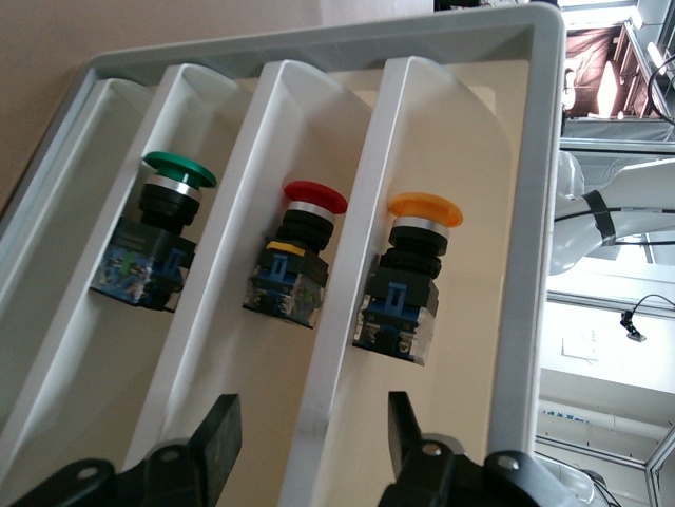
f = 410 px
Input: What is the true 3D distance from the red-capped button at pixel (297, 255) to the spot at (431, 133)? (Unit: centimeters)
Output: about 9.2 centimeters
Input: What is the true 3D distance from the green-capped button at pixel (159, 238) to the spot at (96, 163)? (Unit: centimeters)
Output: about 9.6 centimeters
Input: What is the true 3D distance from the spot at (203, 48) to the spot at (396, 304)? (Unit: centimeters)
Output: about 18.4 centimeters
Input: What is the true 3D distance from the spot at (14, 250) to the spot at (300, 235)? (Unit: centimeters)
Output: about 16.4 centimeters
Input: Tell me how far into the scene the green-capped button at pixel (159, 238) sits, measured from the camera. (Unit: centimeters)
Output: about 19.9 centimeters
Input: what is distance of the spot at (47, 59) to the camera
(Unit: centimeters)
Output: about 24.9 centimeters
